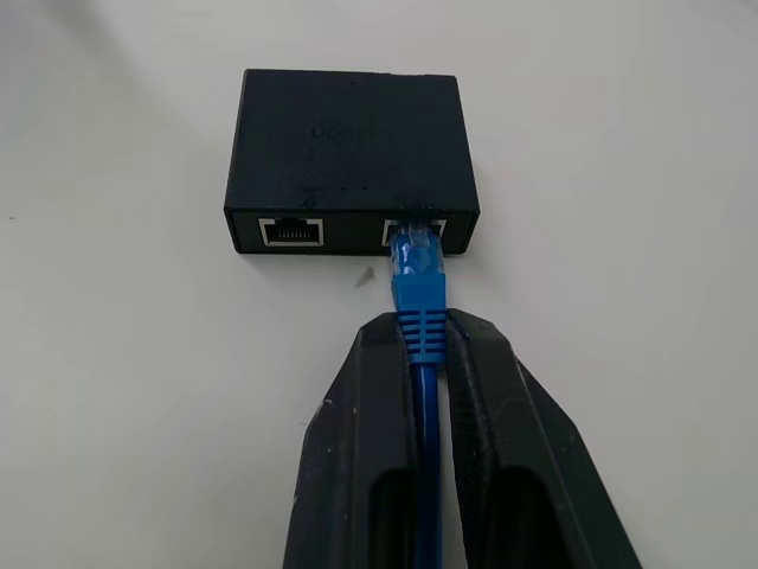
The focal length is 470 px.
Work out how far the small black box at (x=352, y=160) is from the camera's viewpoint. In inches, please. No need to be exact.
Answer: 4 inches
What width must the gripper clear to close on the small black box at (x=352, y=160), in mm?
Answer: 53 millimeters
